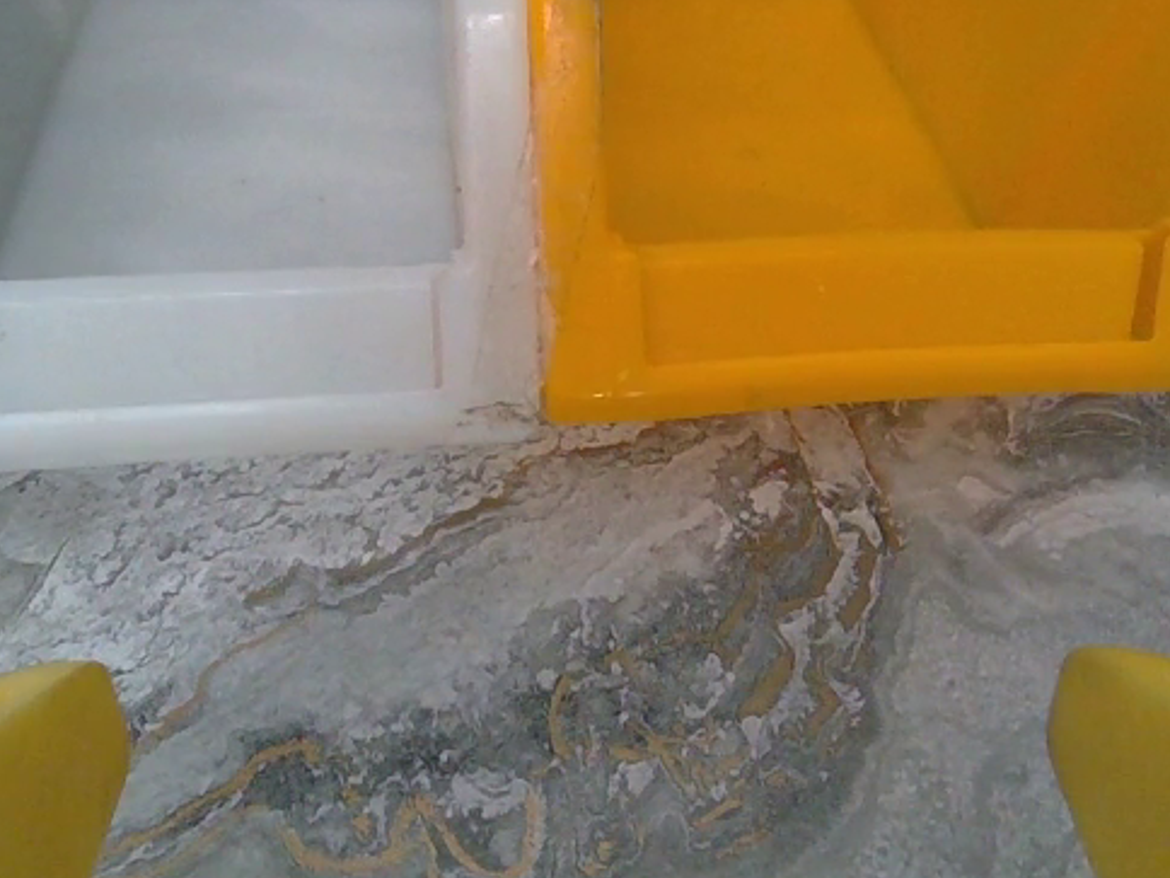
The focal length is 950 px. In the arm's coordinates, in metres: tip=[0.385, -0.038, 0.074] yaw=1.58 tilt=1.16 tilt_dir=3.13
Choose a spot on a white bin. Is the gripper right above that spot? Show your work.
White bin: at (165, 35)
Spot straight below the gripper: (570, 852)
Gap right in the picture ~ -0.111 m
Gap up in the picture ~ 0.199 m
Picture right, in the arm's axes = (cos(yaw), sin(yaw)) = (cos(1.58), sin(1.58)) = (-0.009, 1.000)
Picture up, in the arm's axes = (-sin(yaw), cos(yaw)) = (-1.000, -0.009)
Move = gap right * picture right + gap up * picture up = -0.111 * (-0.009, 1.000) + 0.199 * (-1.000, -0.009) = (-0.198, -0.113) m
Goal = tip + move = (0.385, -0.038) + (-0.198, -0.113) = (0.187, -0.151) m
Distance to move = sqrt((-0.198)**2 + (-0.113)**2) = 0.228 m
Lined up (within 0.02 m)? 0.228 >= 0.02, so no
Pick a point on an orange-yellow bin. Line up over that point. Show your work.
Orange-yellow bin: at (900, 66)
Spot straight below the gripper: (570, 852)
Gap right in the picture ~ 0.089 m
Gap up in the picture ~ 0.188 m
Picture right, in the arm's axes = (cos(yaw), sin(yaw)) = (cos(1.58), sin(1.58)) = (-0.009, 1.000)
Picture up, in the arm's axes = (-sin(yaw), cos(yaw)) = (-1.000, -0.009)
Move = gap right * picture right + gap up * picture up = 0.089 * (-0.009, 1.000) + 0.188 * (-1.000, -0.009) = (-0.189, 0.087) m
Goal = tip + move = (0.385, -0.038) + (-0.189, 0.087) = (0.196, 0.049) m
Distance to move = sqrt((-0.189)**2 + 0.087**2) = 0.208 m
Lined up already (within 0.02 m)? 0.208 >= 0.02, so no
